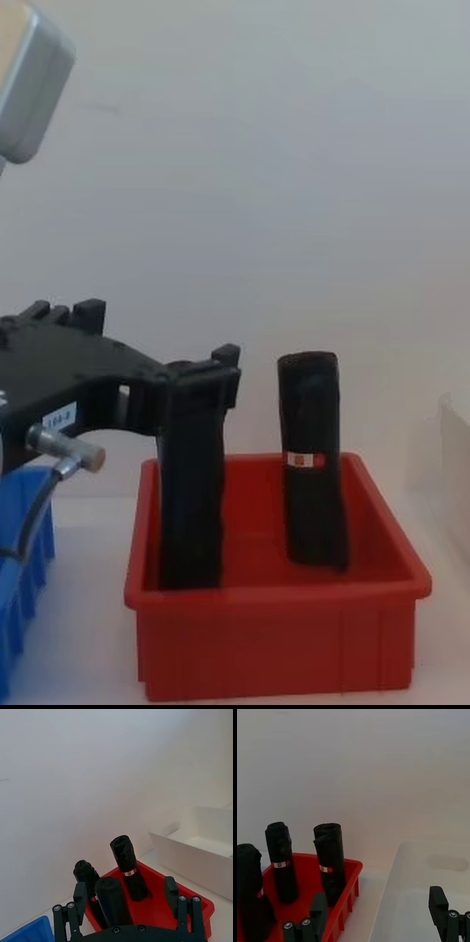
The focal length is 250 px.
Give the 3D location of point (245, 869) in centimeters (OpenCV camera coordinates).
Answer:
(-15.0, 6.1, 36.2)

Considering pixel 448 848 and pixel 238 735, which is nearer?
pixel 448 848

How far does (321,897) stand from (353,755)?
0.412 meters

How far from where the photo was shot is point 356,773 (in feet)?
1.761

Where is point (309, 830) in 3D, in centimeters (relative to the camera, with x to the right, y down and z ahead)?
(-10.9, 1.3, 63.4)

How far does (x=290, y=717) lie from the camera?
538mm

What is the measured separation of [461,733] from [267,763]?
0.430 metres

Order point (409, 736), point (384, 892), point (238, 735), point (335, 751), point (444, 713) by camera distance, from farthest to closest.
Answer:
point (238, 735) > point (335, 751) > point (409, 736) > point (444, 713) > point (384, 892)

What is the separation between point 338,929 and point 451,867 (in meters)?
0.242

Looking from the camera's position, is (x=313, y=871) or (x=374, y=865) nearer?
(x=313, y=871)

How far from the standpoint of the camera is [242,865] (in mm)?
358

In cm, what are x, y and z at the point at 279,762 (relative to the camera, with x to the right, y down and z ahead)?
(-16.8, -14.6, 58.5)

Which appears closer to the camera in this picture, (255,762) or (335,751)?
(335,751)

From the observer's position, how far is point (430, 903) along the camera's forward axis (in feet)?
0.521

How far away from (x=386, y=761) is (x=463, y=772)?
0.497 ft

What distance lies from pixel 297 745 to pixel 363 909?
1.226 ft

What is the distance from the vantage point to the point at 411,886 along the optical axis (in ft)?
1.683

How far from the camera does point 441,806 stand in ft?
1.655

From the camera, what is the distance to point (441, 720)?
0.443 meters

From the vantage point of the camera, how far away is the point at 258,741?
582 mm

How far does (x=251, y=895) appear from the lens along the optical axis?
0.380 metres

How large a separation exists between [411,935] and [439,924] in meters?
0.305

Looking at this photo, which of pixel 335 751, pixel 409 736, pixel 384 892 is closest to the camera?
pixel 384 892
